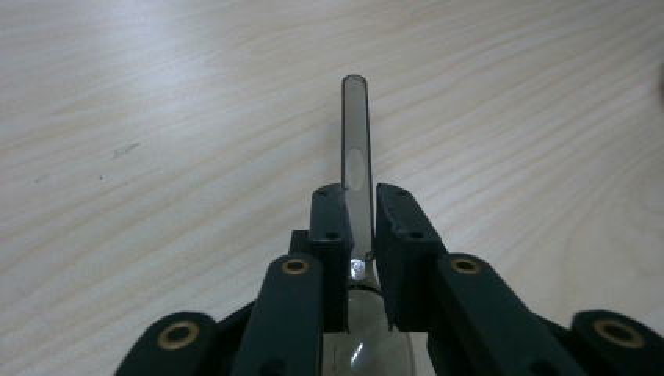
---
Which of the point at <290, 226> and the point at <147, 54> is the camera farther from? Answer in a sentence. The more distant is the point at <147, 54>.
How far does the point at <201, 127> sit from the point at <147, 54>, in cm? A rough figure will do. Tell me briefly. About 6 centimeters apart.
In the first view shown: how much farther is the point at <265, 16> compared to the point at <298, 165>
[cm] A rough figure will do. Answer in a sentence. The point at <265, 16> sits 5 centimeters further back.
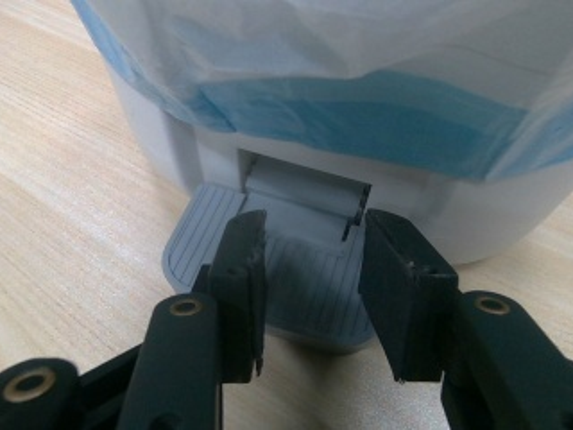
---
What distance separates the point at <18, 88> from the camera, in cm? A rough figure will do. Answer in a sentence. The camera is 18 centimeters from the point at <18, 88>.
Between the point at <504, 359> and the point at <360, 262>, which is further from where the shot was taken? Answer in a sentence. That's the point at <360, 262>.
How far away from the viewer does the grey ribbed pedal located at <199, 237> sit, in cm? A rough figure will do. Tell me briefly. About 10 centimeters from the camera.
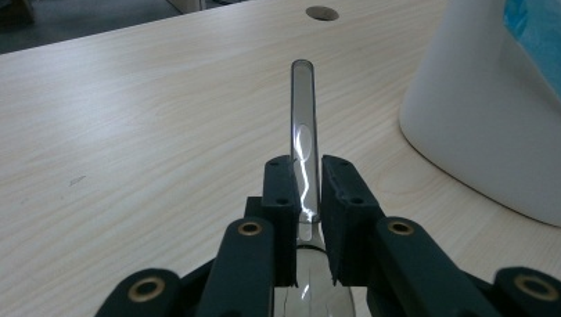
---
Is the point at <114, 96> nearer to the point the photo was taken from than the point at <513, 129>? no
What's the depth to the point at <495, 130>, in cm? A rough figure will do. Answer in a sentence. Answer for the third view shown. I'd say 20 centimeters.
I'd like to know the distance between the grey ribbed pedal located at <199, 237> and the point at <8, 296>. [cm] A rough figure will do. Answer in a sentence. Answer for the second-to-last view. They're about 7 centimeters apart.
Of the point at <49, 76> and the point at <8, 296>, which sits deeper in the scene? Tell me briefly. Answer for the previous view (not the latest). The point at <49, 76>.
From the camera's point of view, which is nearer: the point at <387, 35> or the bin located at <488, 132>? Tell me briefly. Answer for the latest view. The bin located at <488, 132>.
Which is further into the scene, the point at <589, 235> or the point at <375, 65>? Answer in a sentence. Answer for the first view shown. I think the point at <375, 65>.
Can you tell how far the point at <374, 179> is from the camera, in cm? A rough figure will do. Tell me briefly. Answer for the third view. About 25 centimeters from the camera.
